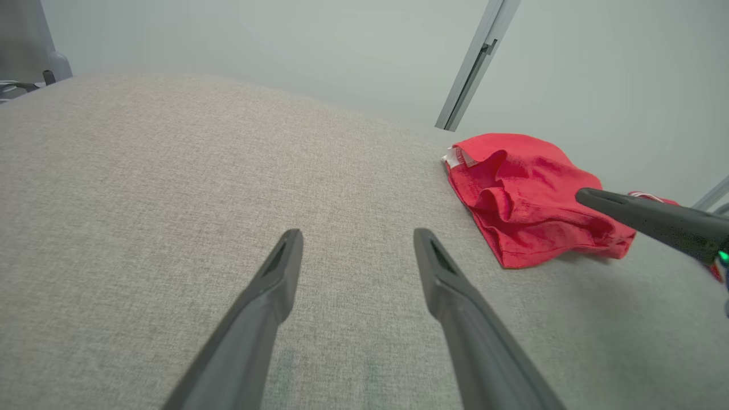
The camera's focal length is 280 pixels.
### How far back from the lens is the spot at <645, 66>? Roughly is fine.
approx. 70 centimeters

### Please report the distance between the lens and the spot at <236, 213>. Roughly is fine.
approx. 20 centimeters

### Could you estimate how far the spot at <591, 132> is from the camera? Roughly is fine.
approx. 82 centimeters

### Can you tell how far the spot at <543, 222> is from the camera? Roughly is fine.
approx. 24 centimeters

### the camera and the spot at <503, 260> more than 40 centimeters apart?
no

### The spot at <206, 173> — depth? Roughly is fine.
approx. 23 centimeters

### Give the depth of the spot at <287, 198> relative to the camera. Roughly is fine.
approx. 23 centimeters

